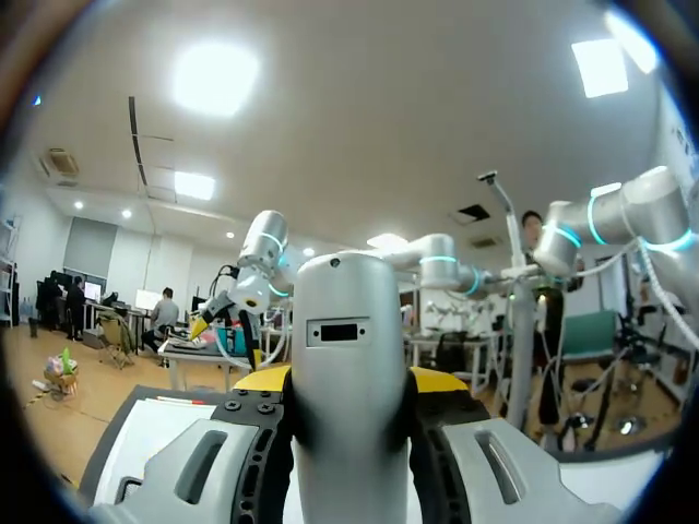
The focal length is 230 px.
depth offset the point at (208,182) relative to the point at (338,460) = 8 feet
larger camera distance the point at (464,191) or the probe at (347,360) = The point at (464,191)
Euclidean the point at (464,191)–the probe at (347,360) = 10 feet
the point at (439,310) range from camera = 12 feet
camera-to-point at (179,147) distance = 6 feet
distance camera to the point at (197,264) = 13 feet
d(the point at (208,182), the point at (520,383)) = 12 feet
